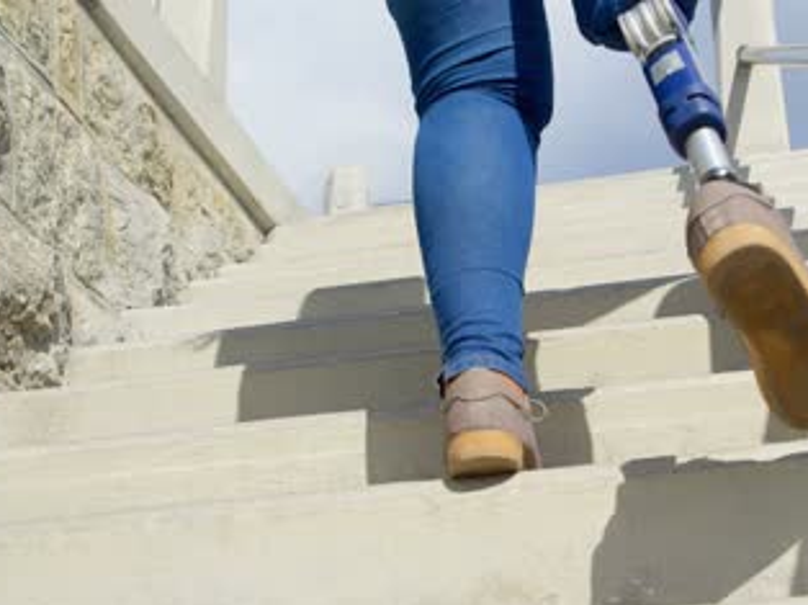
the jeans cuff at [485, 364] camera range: 213 cm
